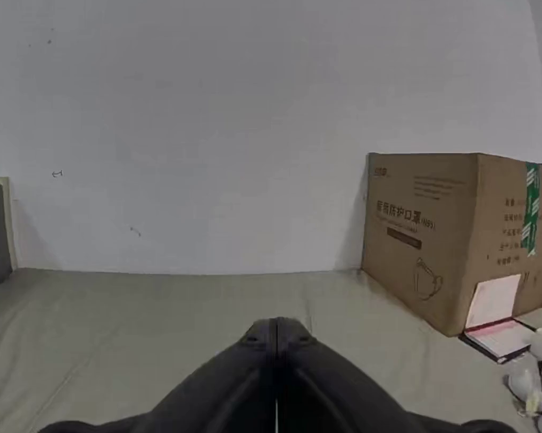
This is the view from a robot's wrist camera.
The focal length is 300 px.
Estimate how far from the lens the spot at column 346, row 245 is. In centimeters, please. 123.6
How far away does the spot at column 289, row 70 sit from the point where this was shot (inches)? 41.7
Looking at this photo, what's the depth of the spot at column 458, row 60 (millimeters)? 1122
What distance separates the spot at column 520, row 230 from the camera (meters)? 0.669
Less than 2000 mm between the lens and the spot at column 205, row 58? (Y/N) Y.
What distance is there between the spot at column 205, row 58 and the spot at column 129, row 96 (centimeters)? 31.6
